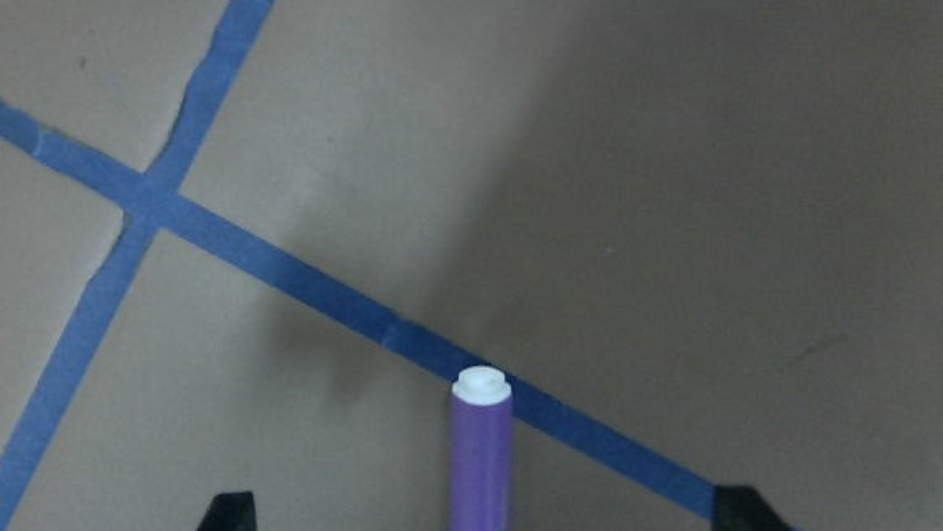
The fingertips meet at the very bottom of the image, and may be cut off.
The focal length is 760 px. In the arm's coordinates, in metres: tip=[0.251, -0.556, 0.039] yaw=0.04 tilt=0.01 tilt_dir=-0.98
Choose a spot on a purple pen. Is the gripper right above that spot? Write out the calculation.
Purple pen: pixel (483, 403)
Where the gripper would land: (468, 439)
Gap right in the picture ≈ 0.004 m
Gap up in the picture ≈ 0.011 m
Picture right, in the arm's axes = (cos(yaw), sin(yaw)) = (cos(0.04), sin(0.04)) = (0.999, 0.040)
Picture up, in the arm's axes = (-sin(yaw), cos(yaw)) = (-0.040, 0.999)
Move = gap right × picture right + gap up × picture up = 0.004 × (0.999, 0.040) + 0.011 × (-0.040, 0.999) = (0.004, 0.011) m
Target = tip + move = (0.251, -0.556) + (0.004, 0.011) = (0.255, -0.545) m
Length of the move = √(0.004² + 0.011²) = 0.012 m
Lined up (within 0.02 m)? 0.012 < 0.02, so yes
